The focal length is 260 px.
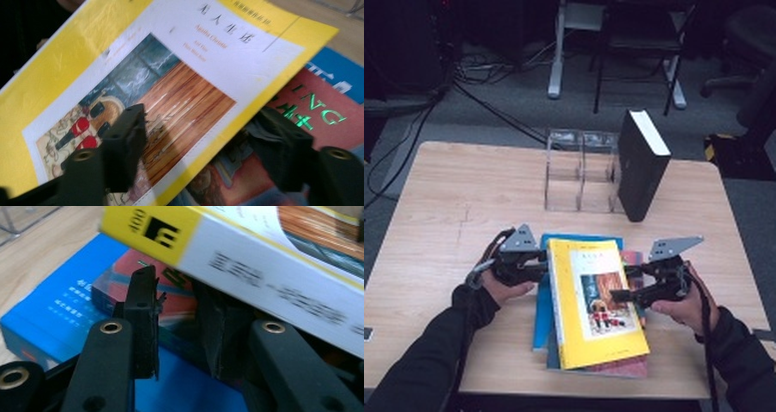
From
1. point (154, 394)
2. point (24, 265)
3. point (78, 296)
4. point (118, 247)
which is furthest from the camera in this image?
point (24, 265)

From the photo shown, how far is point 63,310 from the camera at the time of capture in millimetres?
141

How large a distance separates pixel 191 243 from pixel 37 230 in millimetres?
214

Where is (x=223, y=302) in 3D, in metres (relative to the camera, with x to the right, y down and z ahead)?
(0.014, -0.002, 0.086)

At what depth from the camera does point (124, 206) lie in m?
0.076

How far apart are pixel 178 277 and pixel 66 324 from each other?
68mm

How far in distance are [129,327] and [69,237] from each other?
19.6 centimetres

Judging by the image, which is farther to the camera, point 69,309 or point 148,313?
point 69,309

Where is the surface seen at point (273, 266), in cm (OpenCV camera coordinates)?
(2.8, -1.3, 8.0)

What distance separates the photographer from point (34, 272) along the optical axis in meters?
0.197

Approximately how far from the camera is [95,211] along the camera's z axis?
0.856ft

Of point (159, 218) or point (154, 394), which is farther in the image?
point (154, 394)

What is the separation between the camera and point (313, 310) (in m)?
0.084

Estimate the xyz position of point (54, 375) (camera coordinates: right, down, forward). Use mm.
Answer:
(-33, 17, 65)

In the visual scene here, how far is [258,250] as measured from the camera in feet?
0.256

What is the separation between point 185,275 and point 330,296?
0.081 m

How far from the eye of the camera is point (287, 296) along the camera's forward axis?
0.083 metres

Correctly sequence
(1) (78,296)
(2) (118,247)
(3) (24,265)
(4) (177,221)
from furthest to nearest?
(3) (24,265) → (2) (118,247) → (1) (78,296) → (4) (177,221)

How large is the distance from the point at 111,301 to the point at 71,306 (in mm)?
29

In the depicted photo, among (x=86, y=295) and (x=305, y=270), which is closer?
(x=305, y=270)

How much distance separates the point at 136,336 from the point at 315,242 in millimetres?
107

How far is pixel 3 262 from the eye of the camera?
7.84 inches

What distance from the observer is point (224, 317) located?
84 mm
